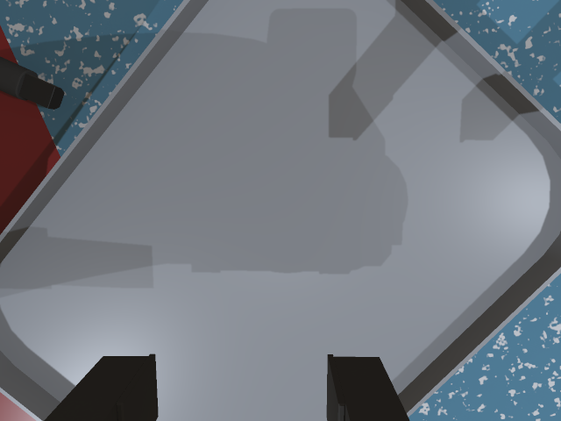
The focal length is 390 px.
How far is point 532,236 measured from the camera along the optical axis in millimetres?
217

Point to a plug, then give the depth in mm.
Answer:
(28, 85), 206 mm

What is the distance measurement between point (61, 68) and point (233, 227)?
0.428ft

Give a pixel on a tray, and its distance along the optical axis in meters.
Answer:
(285, 212), 0.220 meters

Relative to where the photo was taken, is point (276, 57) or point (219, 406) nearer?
point (276, 57)

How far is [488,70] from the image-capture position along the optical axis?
195mm

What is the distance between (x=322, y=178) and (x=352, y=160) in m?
0.020

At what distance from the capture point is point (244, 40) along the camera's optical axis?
0.208 m

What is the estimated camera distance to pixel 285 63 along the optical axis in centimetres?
20.8

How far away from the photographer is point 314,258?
22.3 cm

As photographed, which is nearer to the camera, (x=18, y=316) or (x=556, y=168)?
(x=556, y=168)

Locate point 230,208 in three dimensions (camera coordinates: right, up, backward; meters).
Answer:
(-0.029, 0.001, -0.221)

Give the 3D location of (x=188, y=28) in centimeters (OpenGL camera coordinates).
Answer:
(-5.0, 9.8, -20.8)

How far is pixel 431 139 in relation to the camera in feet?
0.693

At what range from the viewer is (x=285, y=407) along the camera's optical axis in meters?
0.237

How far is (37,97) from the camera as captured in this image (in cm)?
20.6

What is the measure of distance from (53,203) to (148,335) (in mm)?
95

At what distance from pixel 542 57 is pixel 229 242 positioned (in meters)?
0.197
